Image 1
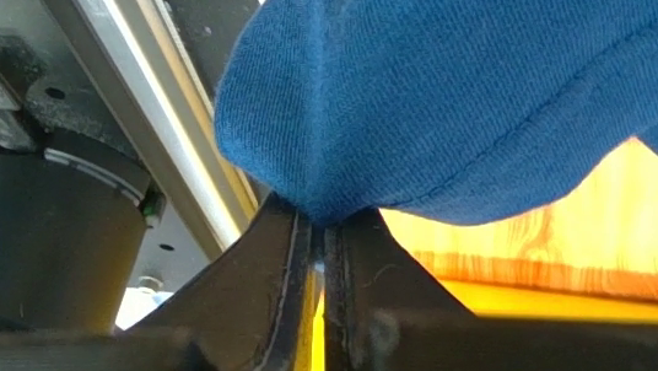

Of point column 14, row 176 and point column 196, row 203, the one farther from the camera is point column 196, row 203.
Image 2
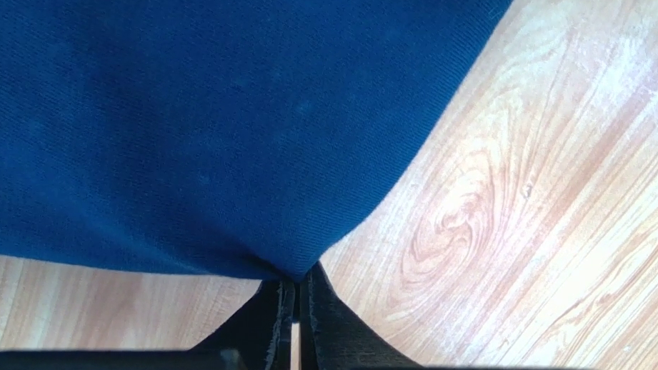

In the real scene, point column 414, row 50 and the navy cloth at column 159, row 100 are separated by 7.0cm, point to point.
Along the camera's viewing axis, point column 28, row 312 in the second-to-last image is 22.3cm out.
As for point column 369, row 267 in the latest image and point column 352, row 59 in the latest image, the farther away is point column 369, row 267 in the latest image.
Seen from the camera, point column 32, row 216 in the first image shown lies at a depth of 22.9cm.
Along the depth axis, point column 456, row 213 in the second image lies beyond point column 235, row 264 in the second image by 2.4cm.
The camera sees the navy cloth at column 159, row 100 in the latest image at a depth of 12.1cm.
